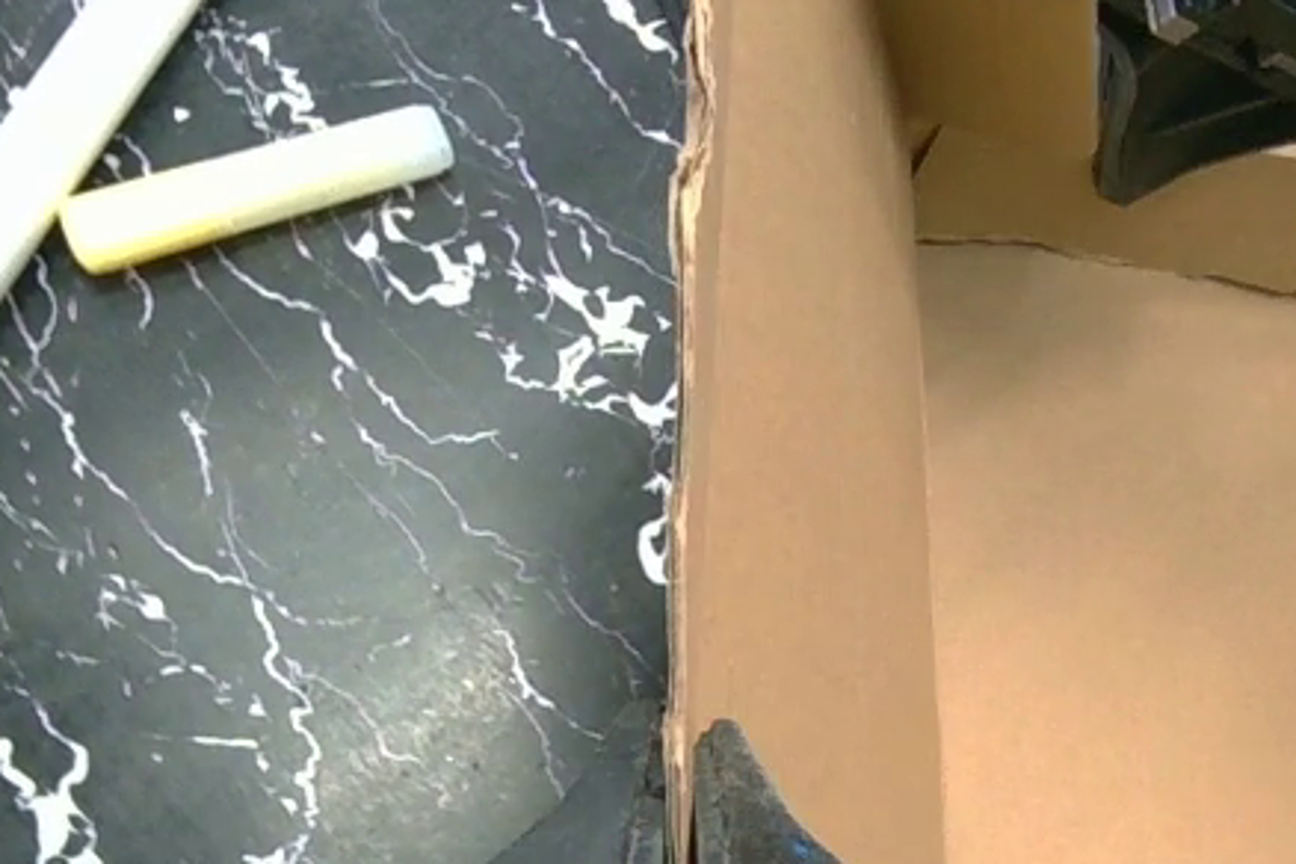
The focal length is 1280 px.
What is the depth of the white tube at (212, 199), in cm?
38.6
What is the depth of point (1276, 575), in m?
0.41
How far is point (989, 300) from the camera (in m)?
0.42
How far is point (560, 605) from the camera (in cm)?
38.7
